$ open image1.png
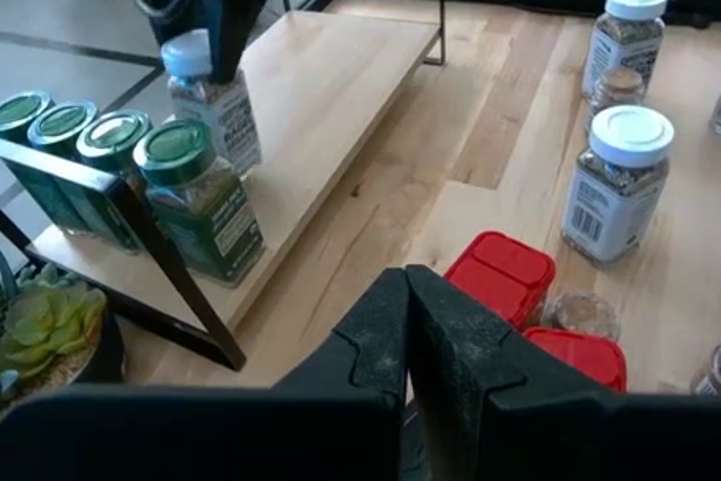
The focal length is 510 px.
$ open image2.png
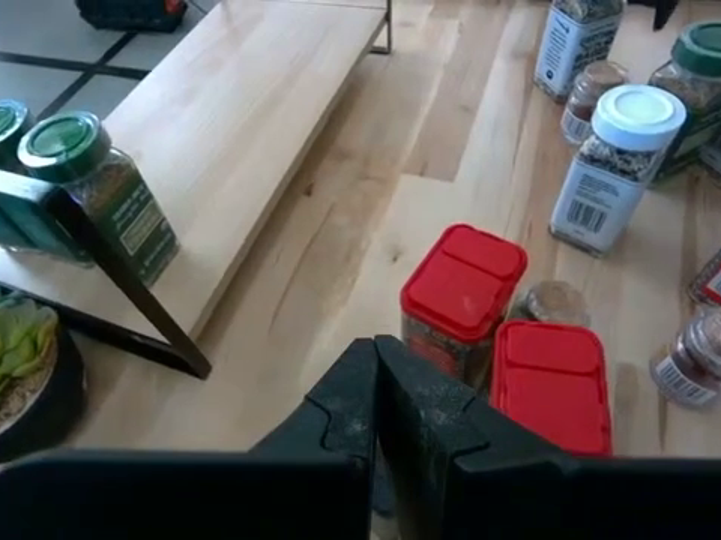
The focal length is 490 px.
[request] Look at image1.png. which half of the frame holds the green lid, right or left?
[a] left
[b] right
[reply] a
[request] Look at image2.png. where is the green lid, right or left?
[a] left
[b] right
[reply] b
